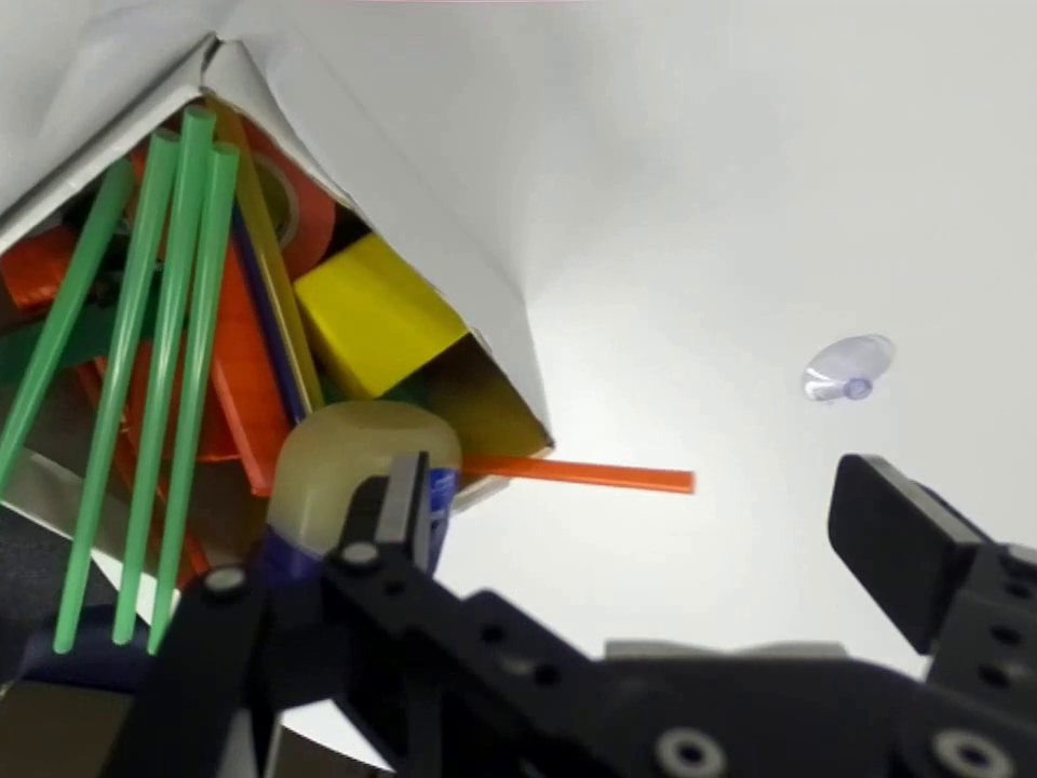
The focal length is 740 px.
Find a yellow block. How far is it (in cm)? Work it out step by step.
Location: (385, 325)
Endpoints: (330, 258), (413, 372)
Span in the image = sqrt((413 - 330)^2 + (372 - 258)^2) = 141 px
True span: about 4.9 cm
Depth = focal length * true span / span in the image = 740 * 4.9 / 141 = 25.7 cm
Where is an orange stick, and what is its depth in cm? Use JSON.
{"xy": [648, 479], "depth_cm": 26.3}
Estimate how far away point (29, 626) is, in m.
1.751
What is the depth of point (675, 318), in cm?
37.0
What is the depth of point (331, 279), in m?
0.254
